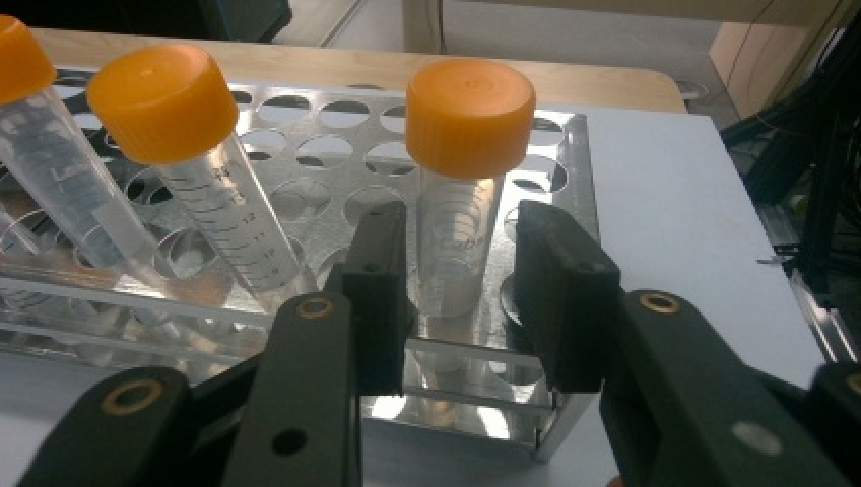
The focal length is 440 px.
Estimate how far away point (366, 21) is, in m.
2.075
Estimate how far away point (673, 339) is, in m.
0.064
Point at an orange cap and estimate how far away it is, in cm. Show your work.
Pixel: (159, 98)
Opposite edges: (108, 131), (221, 75)
Span in the image = √((221 − 108)² + (131 − 75)²) = 126 px
True span ≈ 2.0 cm
Distance = focal length × true span / span in the image = 440 × 2.0 / 126 = 7.0 cm
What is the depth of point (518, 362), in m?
0.094
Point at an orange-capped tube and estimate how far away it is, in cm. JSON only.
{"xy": [470, 96], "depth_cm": 6.4}
